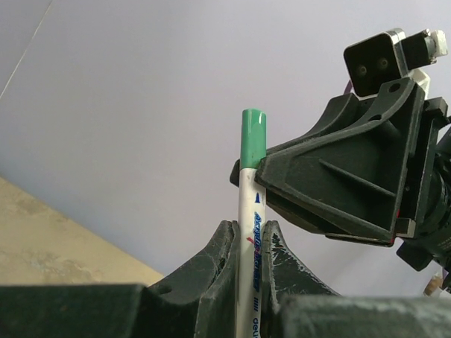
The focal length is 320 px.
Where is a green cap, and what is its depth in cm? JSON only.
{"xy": [253, 118], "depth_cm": 15.2}
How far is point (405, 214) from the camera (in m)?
0.182
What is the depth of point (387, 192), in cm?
16.7
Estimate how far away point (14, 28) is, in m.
0.576
